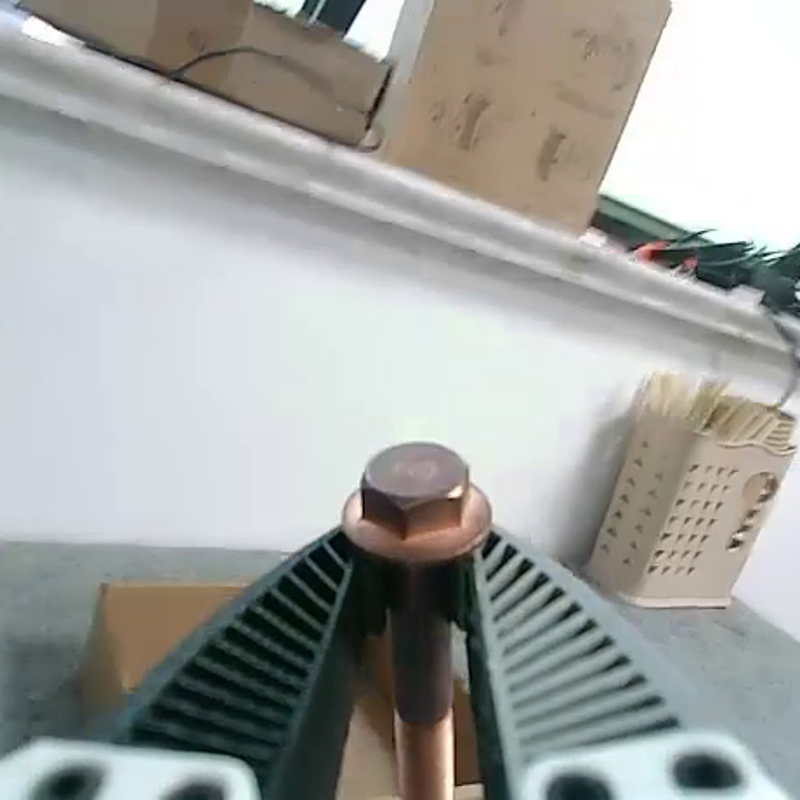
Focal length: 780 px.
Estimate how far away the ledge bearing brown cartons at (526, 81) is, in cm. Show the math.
Physical size ≈ 15.3 cm
Edge pixels: (396, 31), (625, 119)
Apparent size = √((625 - 396)² + (119 - 31)²) = 245 px
Depth = focal length × physical size / apparent size = 780 × 15.3 / 245 = 48.7 cm
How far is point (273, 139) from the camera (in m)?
0.43
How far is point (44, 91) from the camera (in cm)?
37.6
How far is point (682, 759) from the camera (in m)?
0.08
